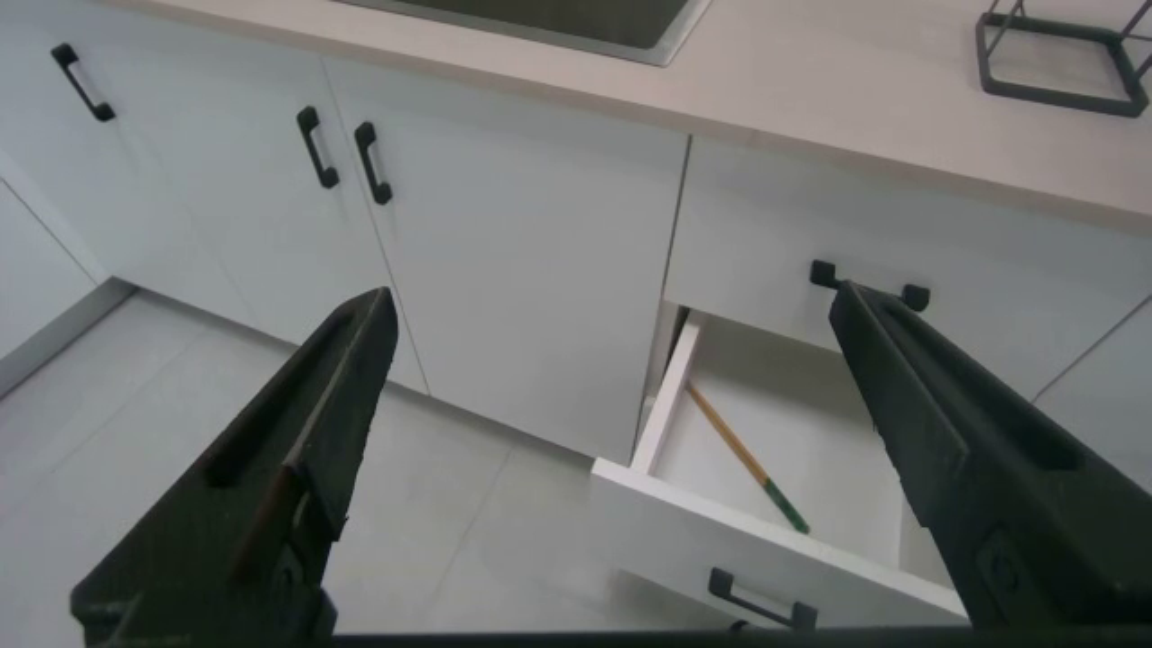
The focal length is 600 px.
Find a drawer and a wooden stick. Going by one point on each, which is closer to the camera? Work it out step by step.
Drawer: pixel (1037, 278), depth ≈ 49.4 cm
Wooden stick: pixel (729, 438), depth ≈ 76.6 cm
Depths: 49.4 < 76.6
Closer: drawer
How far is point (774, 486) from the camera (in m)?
0.72
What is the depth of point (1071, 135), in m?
0.50
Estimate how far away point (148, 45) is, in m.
0.70
